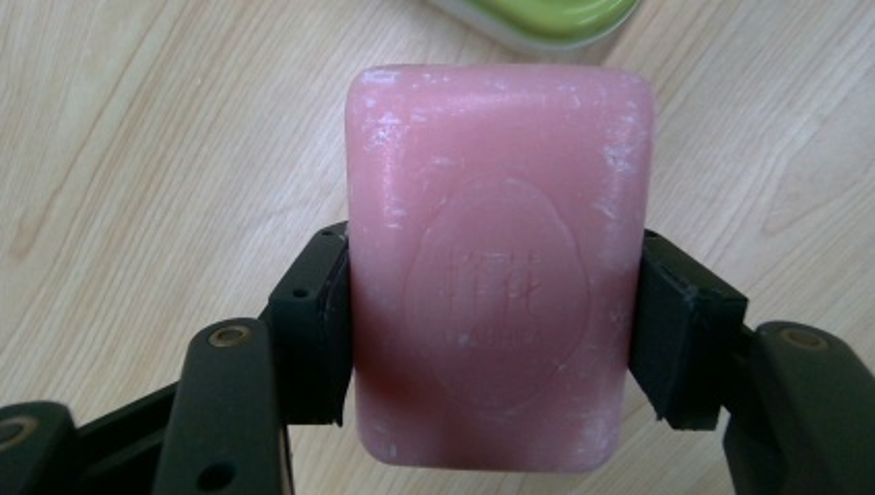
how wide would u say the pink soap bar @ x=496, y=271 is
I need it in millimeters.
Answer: 49 mm
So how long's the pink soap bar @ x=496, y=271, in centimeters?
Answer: 7.1 cm
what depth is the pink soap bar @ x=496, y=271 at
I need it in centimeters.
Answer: 7.3 cm
